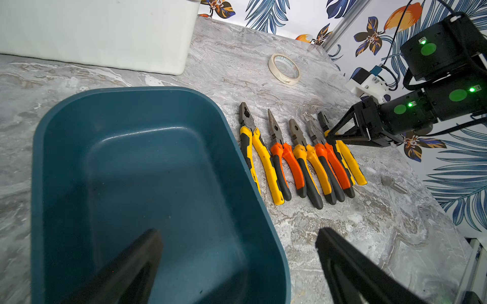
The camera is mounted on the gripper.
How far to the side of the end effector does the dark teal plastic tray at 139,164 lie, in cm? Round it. left by 12 cm
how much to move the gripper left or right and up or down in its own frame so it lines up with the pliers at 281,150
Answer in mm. right by 71 mm, down by 53 mm
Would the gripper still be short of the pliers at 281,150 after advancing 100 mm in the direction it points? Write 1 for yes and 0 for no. 1
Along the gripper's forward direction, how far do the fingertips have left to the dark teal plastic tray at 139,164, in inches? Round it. 4 in
